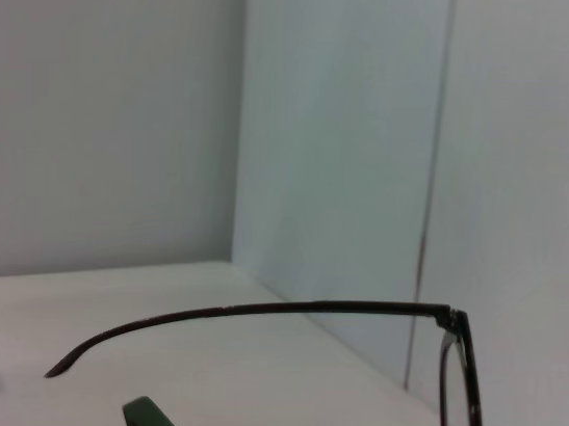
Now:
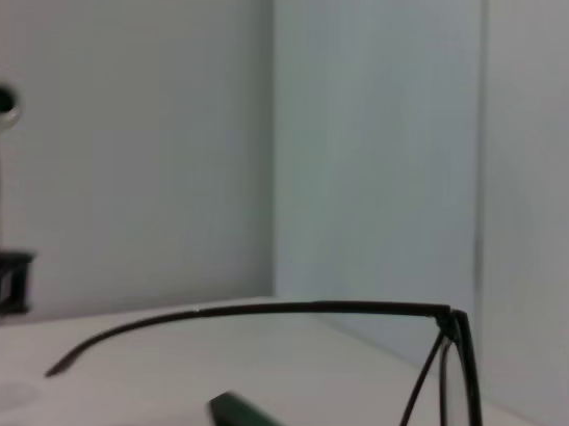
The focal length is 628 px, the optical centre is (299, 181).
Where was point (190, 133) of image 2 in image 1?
[155, 96]
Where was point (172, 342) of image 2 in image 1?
[122, 307]
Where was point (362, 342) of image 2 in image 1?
[309, 317]
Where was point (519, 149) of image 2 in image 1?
[467, 156]
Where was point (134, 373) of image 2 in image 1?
[79, 340]
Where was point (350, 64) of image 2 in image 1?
[318, 42]
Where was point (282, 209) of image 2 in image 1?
[245, 177]
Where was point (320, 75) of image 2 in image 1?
[290, 48]
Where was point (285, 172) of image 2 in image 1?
[250, 141]
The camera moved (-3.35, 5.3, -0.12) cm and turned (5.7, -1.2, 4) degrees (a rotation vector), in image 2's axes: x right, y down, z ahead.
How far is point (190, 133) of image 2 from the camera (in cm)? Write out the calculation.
Same point in image 1: (155, 96)
Lens distortion: small
Corrected for the turn = (155, 96) rotated by (-5.7, 1.2, -4) degrees = (166, 169)
Shift in y = 169 - 133 = 36 px
Pixels from centre = 169 - 181 = -12 px
Depth = (focal length × move down - pixels from centre × move ahead) / shift = (628 × 5.3 - (-12) × (-0.12)) / 36 = (3328.4 - 1.44) / 36 = 3326.96 / 36 = 92.4 cm
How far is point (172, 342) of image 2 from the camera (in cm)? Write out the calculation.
Same point in image 1: (122, 307)
Lens distortion: small
Corrected for the turn = (122, 307) rotated by (-5.7, 1.2, -4) degrees = (143, 385)
Shift in y = 385 - 342 = 43 px
Pixels from centre = 385 - 181 = 204 px
Depth = (focal length × move down - pixels from centre × move ahead) / shift = (628 × 5.3 - 204 × (-0.12)) / 43 = (3328.4 - (-24.48)) / 43 = 3352.88 / 43 = 78.0 cm
